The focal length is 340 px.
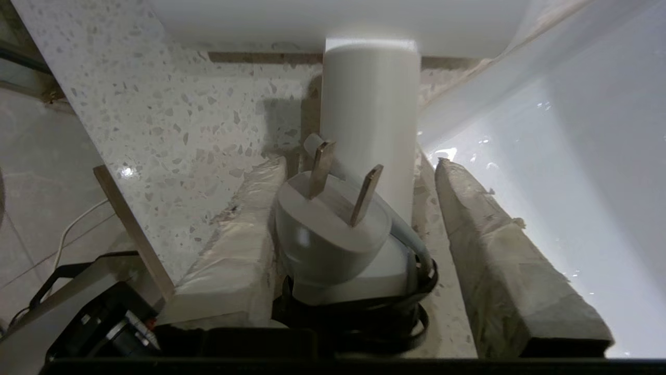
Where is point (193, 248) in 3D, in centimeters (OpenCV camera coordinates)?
(-6.5, 2.9, 15.3)

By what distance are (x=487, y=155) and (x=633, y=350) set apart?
0.196 meters

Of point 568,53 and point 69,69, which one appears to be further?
point 568,53

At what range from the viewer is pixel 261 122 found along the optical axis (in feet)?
0.495

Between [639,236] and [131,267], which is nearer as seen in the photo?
[639,236]

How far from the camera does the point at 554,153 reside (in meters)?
0.257

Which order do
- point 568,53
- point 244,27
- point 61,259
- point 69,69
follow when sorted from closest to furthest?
point 244,27, point 69,69, point 568,53, point 61,259

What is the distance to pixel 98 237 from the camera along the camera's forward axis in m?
0.990

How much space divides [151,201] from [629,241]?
0.338 meters

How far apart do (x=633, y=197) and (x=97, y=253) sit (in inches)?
47.44

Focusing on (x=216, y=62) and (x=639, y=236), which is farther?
(x=639, y=236)

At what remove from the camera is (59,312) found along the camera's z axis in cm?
75.6

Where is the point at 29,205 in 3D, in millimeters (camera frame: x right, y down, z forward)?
(-928, 62, 1002)

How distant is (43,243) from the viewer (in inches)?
39.01

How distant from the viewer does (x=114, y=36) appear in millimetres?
160

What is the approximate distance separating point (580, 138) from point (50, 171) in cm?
130.4

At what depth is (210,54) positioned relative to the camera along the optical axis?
15.4 centimetres

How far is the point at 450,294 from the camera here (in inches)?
5.50

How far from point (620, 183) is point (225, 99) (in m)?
0.297

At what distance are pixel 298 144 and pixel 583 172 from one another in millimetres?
238

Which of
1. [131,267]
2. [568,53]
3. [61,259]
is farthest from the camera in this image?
[61,259]

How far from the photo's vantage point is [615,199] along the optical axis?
0.847ft

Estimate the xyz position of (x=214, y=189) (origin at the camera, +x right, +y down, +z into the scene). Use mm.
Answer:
(-55, 1, 152)
